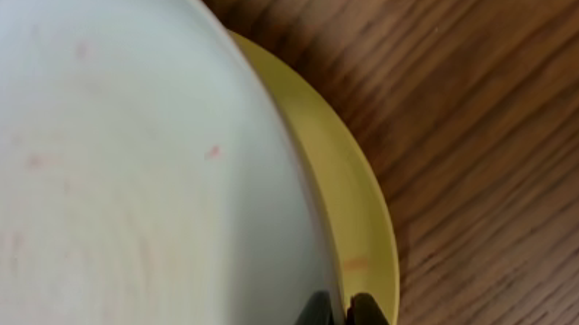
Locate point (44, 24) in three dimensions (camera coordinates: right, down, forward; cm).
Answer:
(-6.3, -3.6, 12.9)

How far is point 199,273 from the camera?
12.8 cm

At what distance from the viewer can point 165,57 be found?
4.67 inches

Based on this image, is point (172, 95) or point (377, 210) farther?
point (377, 210)

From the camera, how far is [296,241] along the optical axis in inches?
4.44

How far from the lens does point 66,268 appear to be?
14.5cm

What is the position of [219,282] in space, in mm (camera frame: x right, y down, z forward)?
(-18, 31, 125)

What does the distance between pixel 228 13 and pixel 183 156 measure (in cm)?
6.4

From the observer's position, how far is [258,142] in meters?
0.114

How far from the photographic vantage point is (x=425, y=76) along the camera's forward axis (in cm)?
15.4

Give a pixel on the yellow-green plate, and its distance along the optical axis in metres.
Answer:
(368,235), 0.165 metres

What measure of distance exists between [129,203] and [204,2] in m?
0.075

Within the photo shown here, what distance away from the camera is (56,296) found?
0.483 feet

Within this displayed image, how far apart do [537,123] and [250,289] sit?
106 mm

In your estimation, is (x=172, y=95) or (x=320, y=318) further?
(x=172, y=95)

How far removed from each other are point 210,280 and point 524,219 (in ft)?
0.350

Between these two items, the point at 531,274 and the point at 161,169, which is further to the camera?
the point at 531,274

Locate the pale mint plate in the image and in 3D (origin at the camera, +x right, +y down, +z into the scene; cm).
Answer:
(67,177), at (-6.2, 0.4, 14.0)

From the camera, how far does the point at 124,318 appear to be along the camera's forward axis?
0.456ft
